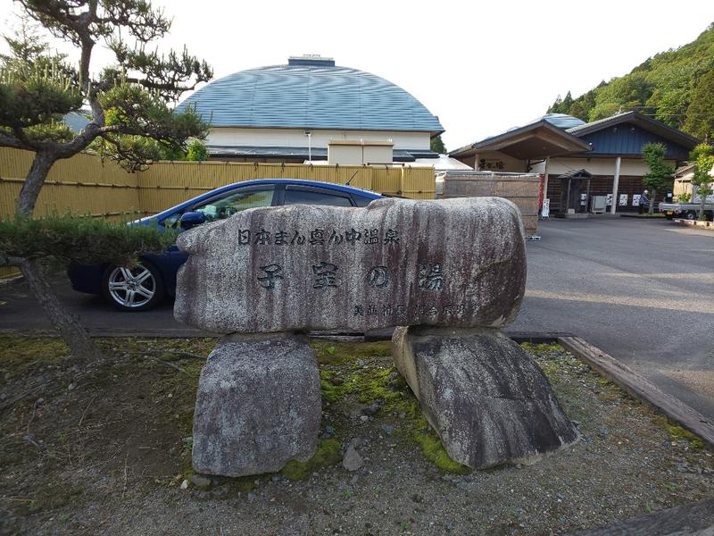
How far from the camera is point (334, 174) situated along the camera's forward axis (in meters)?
12.0

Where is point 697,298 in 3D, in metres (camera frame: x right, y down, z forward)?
(5.55, 0.50, 6.90)

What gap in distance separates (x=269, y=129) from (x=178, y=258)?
53.4 ft

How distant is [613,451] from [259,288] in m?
2.68

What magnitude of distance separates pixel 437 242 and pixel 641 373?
2.86m

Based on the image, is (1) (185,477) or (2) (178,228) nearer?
(1) (185,477)

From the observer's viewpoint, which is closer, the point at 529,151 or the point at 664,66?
the point at 529,151

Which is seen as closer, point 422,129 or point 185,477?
point 185,477

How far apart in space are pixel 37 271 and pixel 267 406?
227 cm

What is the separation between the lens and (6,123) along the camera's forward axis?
311 cm

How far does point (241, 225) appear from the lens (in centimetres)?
282

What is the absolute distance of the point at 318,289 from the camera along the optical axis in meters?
2.90

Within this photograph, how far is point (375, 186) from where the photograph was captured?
12.3 meters

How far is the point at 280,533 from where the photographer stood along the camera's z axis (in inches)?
88.3

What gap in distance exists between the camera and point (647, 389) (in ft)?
12.0

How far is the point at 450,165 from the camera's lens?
18.7 m

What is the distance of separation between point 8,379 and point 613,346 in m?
6.05

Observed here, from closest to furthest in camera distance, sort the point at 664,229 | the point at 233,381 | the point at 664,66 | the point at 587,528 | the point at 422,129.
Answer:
the point at 587,528 → the point at 233,381 → the point at 664,229 → the point at 422,129 → the point at 664,66

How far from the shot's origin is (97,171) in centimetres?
941

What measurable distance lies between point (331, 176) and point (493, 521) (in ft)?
34.5

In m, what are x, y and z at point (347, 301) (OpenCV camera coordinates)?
(-0.06, 0.23, 2.93)

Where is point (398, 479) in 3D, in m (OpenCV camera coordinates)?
(0.26, 1.33, 2.66)

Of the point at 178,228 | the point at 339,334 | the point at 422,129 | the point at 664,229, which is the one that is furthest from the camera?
the point at 422,129
